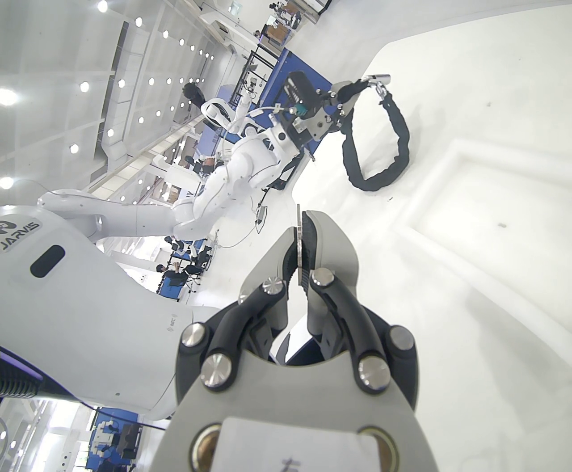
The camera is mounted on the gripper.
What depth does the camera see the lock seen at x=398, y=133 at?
The camera is 40.0 centimeters from the lock seen at x=398, y=133.

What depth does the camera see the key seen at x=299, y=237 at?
The camera is 11.4 centimeters from the key seen at x=299, y=237.

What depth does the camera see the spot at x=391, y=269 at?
The camera is 35.4 centimeters from the spot at x=391, y=269.

